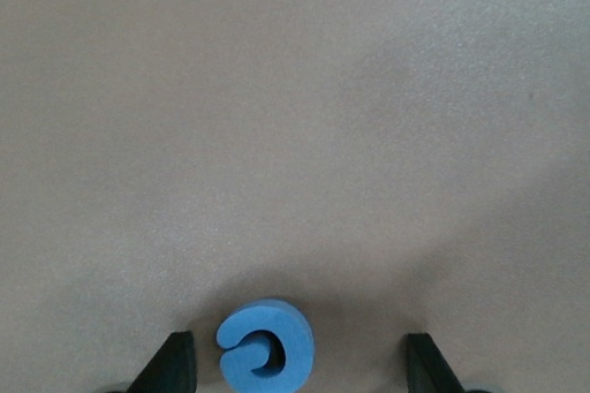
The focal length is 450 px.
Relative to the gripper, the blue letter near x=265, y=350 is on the left.
